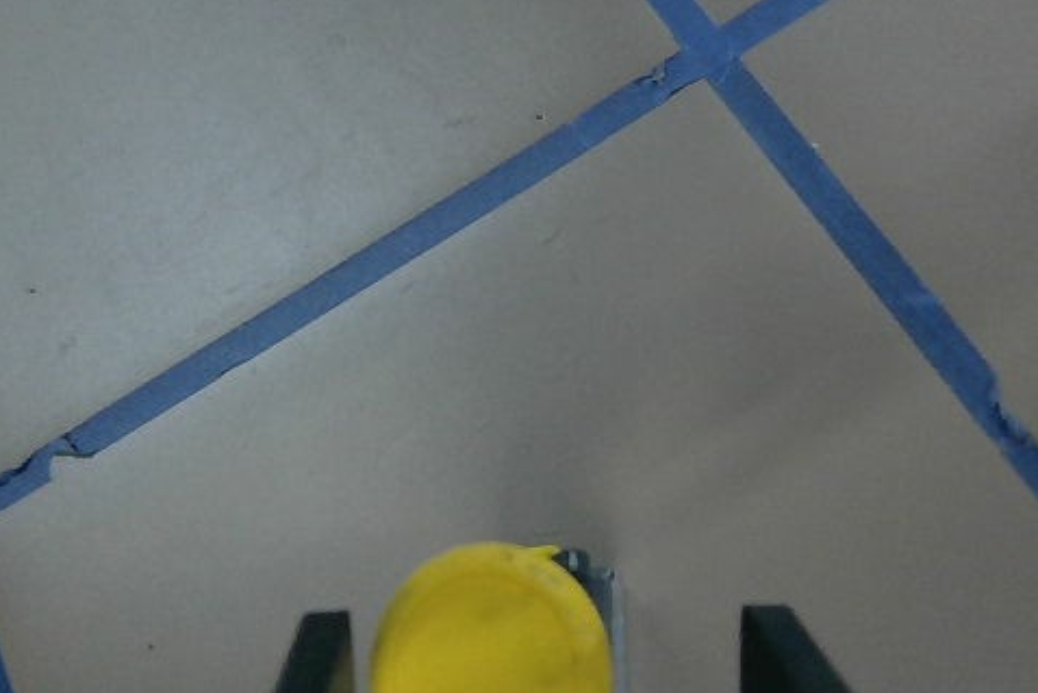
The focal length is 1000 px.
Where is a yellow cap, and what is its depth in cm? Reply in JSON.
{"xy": [491, 654], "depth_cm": 15.3}
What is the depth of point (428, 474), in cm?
24.5
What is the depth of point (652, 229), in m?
0.249
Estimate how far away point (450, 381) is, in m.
0.250
